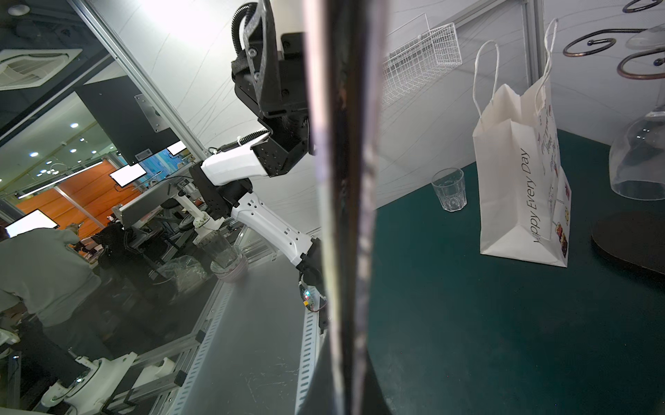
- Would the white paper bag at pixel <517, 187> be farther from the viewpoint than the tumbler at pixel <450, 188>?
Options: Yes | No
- No
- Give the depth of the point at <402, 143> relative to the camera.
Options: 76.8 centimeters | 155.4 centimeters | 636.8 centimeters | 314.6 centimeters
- 76.8 centimeters
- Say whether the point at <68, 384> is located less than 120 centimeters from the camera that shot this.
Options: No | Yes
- Yes
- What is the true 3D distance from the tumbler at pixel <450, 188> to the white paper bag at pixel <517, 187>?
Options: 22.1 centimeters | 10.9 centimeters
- 22.1 centimeters
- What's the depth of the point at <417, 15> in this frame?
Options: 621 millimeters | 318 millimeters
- 621 millimeters
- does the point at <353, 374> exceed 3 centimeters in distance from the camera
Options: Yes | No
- Yes
